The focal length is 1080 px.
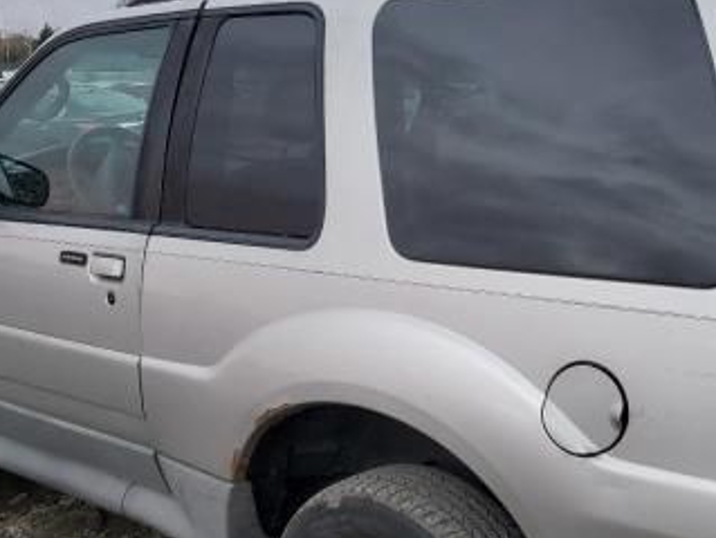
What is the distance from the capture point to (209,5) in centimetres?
309

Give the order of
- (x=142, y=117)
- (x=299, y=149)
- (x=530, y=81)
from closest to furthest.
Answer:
(x=530, y=81) → (x=299, y=149) → (x=142, y=117)

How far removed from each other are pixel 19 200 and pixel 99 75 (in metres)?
0.47

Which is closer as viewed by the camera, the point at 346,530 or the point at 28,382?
the point at 346,530

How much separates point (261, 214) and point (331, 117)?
1.02 feet

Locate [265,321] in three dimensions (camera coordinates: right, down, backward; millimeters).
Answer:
(-222, 129, -2632)

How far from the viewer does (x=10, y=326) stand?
11.2ft

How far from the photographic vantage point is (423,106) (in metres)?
2.48

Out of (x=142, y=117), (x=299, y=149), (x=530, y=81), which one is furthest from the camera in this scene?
(x=142, y=117)

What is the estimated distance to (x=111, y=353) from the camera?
3062mm

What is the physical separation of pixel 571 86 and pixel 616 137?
16cm

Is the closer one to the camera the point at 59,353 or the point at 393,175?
the point at 393,175

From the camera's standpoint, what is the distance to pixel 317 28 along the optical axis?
8.97ft

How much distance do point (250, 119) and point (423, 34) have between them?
57cm

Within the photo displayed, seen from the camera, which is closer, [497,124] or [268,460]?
[497,124]

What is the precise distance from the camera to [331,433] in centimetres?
278

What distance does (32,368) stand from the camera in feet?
11.0

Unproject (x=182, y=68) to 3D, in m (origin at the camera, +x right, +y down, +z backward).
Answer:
(-0.48, -0.55, -3.06)

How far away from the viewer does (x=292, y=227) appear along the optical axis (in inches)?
104

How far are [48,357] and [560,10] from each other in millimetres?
1869

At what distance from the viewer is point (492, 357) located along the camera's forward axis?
2.20m

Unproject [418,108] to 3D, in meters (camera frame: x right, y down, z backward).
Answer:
(0.14, -0.36, -2.48)
